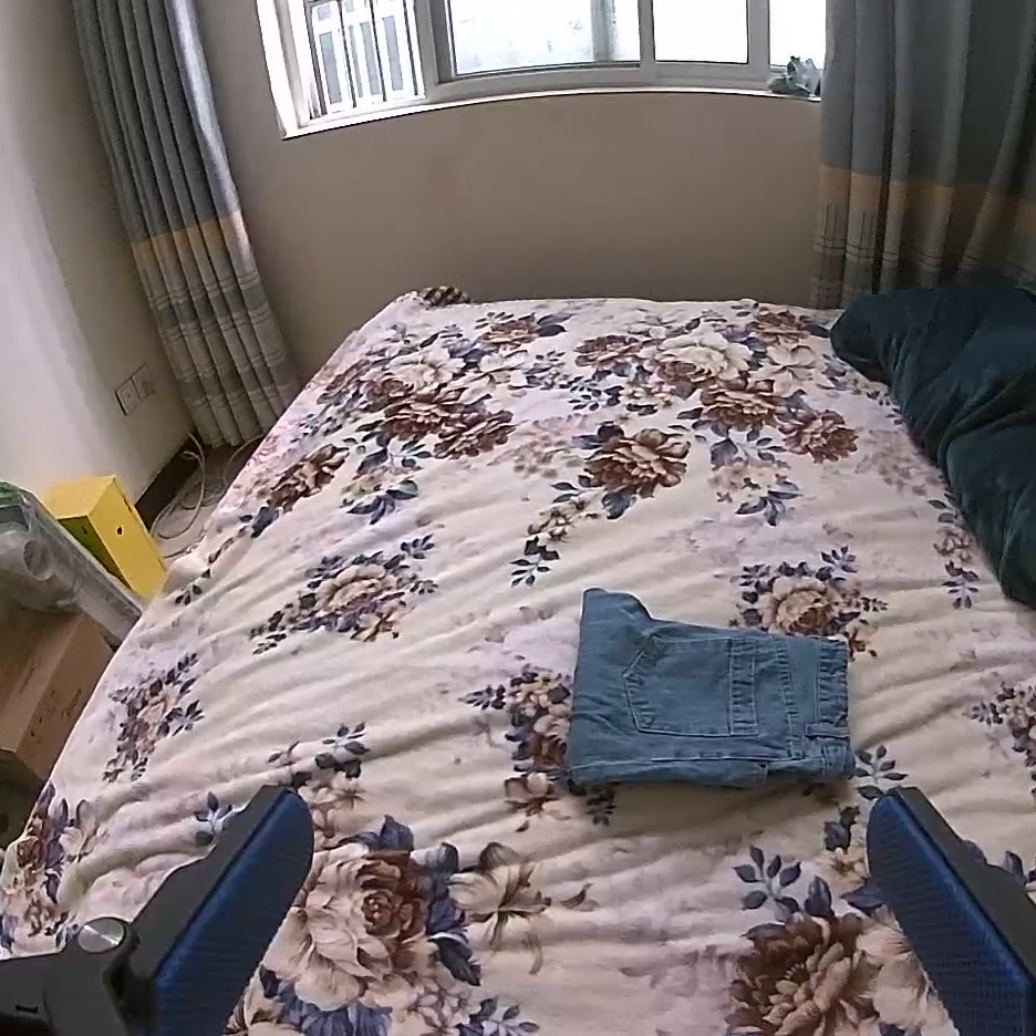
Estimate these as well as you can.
Q: In the wrist camera's frame, what's the left/right, up/down and forward/back translation from the grey-white cloth at x=976, y=183 to the back pocket at x=687, y=687? Use inches.
A: 32.9 in left, 43.0 in down, 19.9 in back.
Q: Is the width of the back pocket too great for fingers that open to 3 in? True or false?
A: True.
